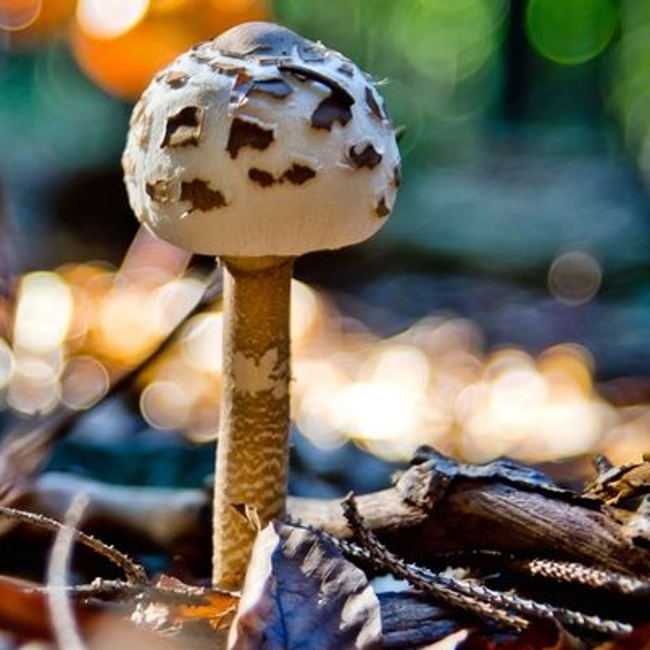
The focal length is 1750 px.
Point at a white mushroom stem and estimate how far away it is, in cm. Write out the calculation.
Position in the image: (250, 410)
Edges: (236, 586), (263, 262)
Size in the image = sqrt((263 - 236)^2 + (586 - 262)^2) = 325 px
Real size ≈ 7.5 cm
Distance = focal length * real size / size in the image = 1750 * 7.5 / 325 = 40.4 cm
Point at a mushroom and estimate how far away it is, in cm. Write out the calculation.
Position in the image: (260, 208)
Edges: (234, 586), (270, 23)
Size in the image = sqrt((270 - 234)^2 + (586 - 23)^2) = 564 px
Real size ≈ 11.8 cm
Distance = focal length * real size / size in the image = 1750 * 11.8 / 564 = 36.6 cm
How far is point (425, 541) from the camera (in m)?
0.375
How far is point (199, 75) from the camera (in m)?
0.363
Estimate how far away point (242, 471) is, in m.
0.399
